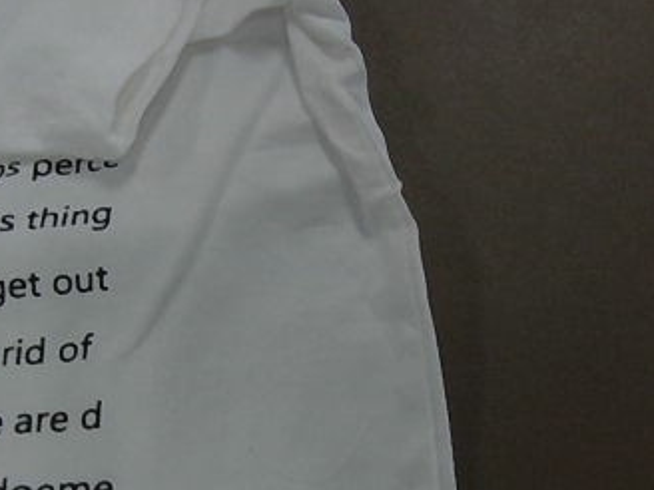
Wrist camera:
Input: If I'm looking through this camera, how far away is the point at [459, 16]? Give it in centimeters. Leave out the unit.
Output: 32.3
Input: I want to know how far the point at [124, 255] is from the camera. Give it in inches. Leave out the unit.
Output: 11.6
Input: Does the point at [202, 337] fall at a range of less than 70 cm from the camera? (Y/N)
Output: Y
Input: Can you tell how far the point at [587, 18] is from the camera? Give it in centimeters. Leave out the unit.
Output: 31.6
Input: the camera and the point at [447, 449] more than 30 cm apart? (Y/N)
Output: N
